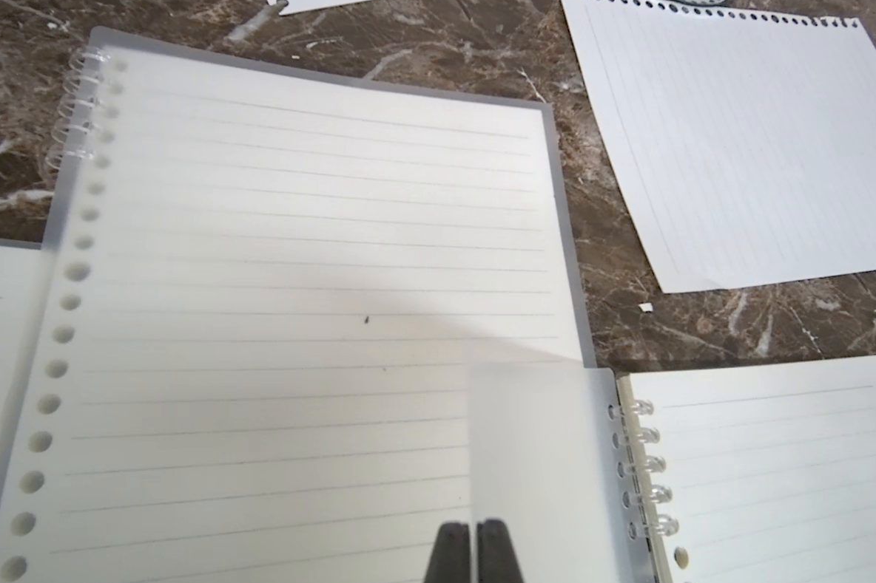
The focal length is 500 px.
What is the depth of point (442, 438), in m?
0.170
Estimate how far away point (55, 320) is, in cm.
15.1
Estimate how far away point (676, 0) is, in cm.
31.2
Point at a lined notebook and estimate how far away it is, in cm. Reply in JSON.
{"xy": [313, 236], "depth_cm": 18.3}
